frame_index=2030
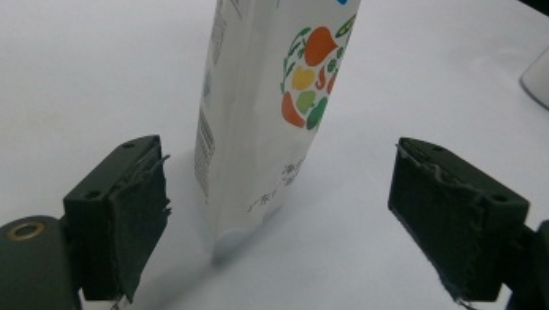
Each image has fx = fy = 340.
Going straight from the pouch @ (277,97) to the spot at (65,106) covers 12.4 cm.
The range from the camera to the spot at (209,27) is 25.8 cm.
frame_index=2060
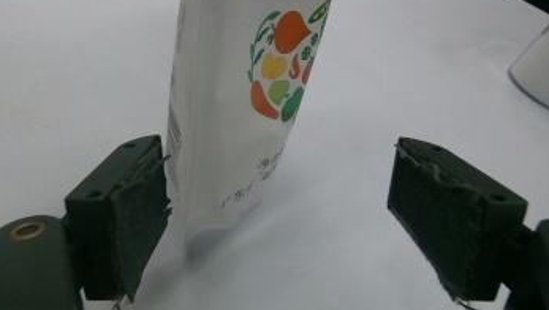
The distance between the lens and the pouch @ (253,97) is 10.8 cm.
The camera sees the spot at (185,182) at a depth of 10.7 cm.
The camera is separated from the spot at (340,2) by 34.0 cm.
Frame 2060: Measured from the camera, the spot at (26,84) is 16.6 cm away.
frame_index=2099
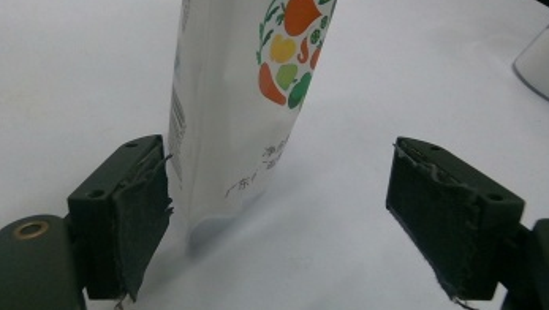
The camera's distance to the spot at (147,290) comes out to 11.1 cm.
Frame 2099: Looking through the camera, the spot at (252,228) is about 13.8 cm away.
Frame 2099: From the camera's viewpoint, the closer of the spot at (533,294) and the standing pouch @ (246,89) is the spot at (533,294).
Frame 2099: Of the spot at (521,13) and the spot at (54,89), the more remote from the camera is the spot at (521,13).
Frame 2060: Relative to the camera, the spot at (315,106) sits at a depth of 21.5 cm.
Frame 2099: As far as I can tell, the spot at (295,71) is 11.7 cm from the camera.
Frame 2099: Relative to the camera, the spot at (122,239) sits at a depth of 7.1 cm.
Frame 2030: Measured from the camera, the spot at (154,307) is 11.7 cm away.
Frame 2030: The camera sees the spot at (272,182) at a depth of 13.4 cm.
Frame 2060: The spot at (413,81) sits 27.1 cm from the camera.
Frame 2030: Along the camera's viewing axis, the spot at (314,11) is 10.5 cm out.
